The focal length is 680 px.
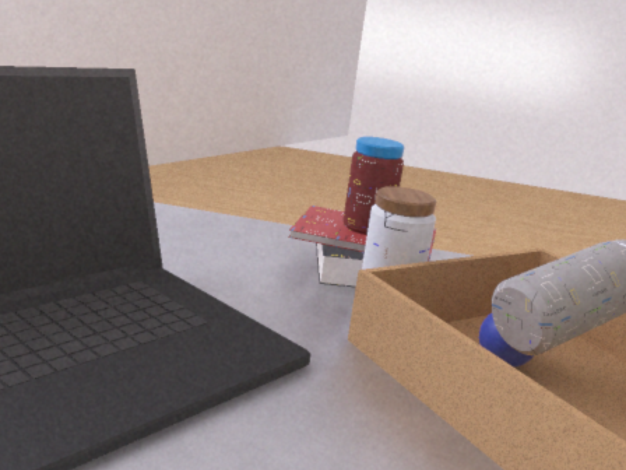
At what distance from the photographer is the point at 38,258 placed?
2.136ft

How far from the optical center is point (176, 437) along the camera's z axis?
0.493 m

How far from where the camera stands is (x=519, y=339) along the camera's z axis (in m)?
0.582

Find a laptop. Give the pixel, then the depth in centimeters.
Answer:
(32,290), 64.7 centimeters

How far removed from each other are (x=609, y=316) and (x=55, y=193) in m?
0.529

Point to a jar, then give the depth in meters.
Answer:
[572, 295], 0.566 meters

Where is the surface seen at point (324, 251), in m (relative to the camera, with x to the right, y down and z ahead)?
(0.014, 0.019, 0.794)

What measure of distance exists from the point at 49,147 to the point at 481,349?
44.1 centimetres

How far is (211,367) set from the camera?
22.30 inches

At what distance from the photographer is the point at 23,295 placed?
64.1 cm

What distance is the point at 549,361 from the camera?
0.669 meters

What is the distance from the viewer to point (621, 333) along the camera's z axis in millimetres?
690

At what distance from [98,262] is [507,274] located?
0.440 meters

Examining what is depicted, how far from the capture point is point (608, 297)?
58.4 cm

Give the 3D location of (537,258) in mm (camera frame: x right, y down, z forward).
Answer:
(257, 26, 770)

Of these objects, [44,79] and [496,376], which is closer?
[496,376]

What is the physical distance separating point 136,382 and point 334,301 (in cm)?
27.5
